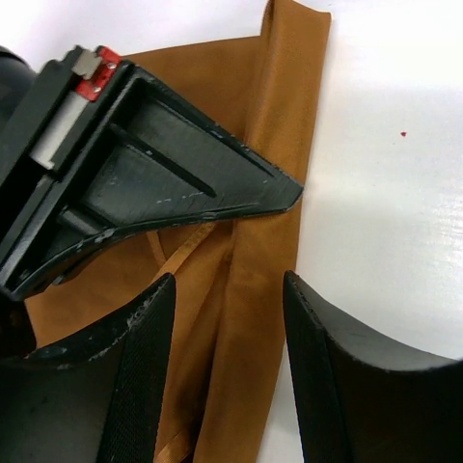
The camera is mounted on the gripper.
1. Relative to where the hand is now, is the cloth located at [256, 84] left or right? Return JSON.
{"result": "right"}
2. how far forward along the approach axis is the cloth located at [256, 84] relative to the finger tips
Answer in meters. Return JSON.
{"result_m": 0.102}
